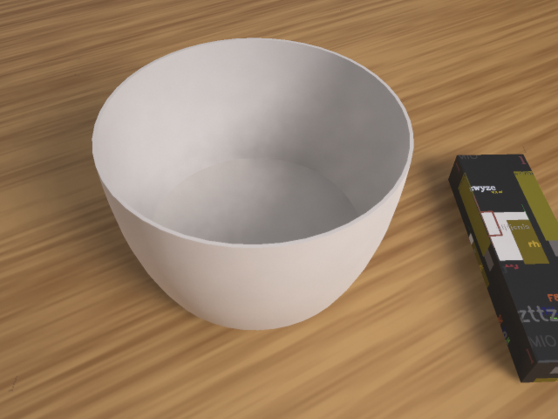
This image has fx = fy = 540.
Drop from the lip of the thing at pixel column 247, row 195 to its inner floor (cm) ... 8.4
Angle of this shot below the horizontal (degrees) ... 48
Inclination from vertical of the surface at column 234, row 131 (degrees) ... 13
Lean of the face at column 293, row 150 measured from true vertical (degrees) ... 17
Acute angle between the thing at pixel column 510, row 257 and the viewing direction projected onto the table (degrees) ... 4
